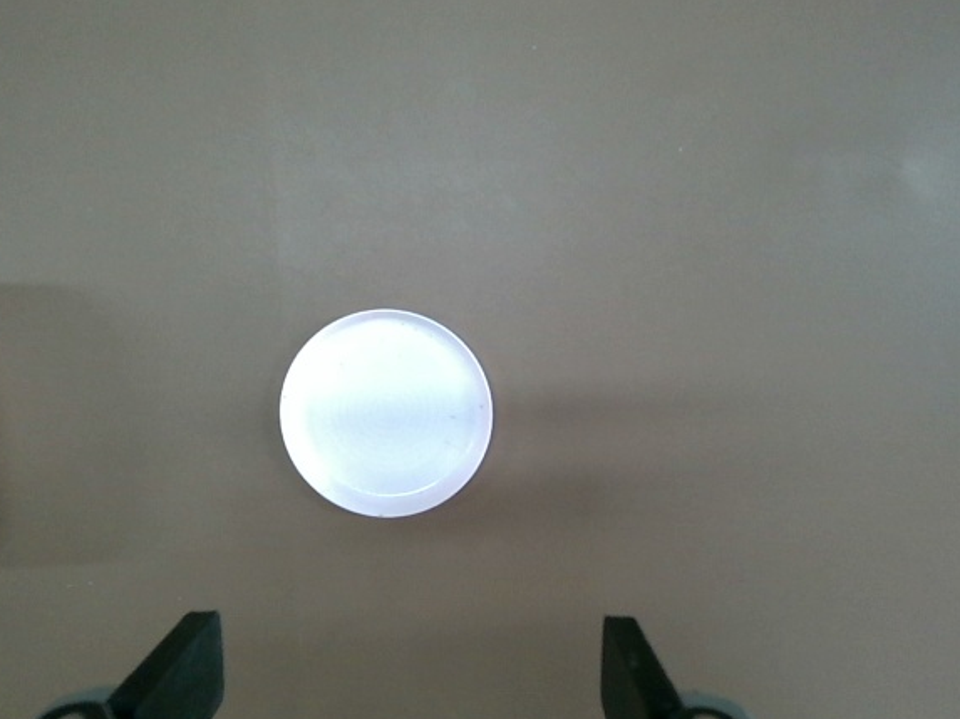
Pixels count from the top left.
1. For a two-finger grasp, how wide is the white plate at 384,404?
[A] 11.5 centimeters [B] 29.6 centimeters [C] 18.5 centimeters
[C] 18.5 centimeters
